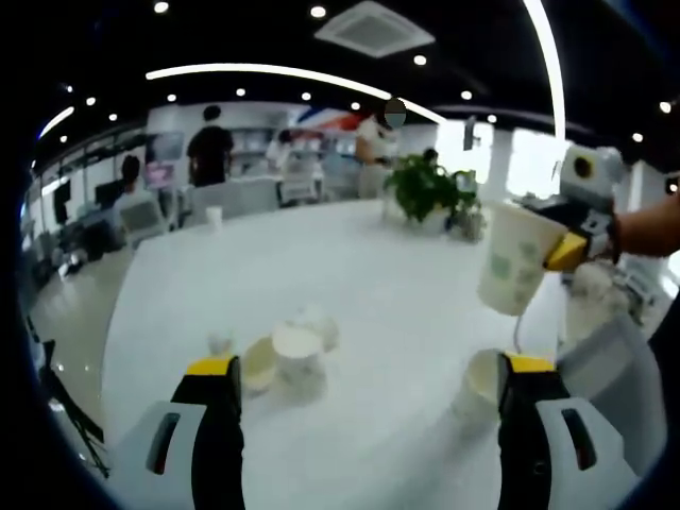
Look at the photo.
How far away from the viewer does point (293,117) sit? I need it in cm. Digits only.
526.1
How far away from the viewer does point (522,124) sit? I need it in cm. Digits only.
384.6
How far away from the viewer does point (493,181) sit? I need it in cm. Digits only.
492.5
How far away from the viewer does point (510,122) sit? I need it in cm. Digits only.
405.3
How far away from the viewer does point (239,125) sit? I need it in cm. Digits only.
449.2
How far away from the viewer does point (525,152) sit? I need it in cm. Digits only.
406.4
